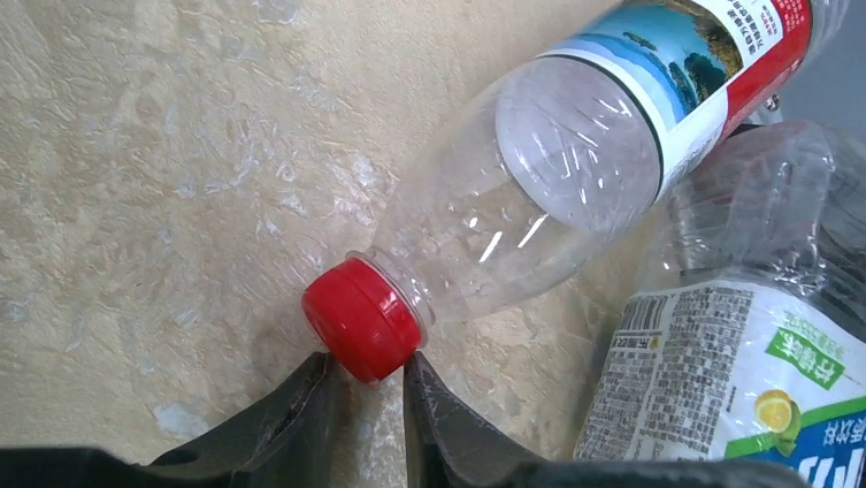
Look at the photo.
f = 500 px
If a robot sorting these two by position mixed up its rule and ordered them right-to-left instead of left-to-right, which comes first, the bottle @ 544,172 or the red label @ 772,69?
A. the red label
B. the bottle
A. the red label
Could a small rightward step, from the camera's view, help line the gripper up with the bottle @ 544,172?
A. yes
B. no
A. yes
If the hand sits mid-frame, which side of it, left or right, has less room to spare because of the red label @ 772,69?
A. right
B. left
A. right
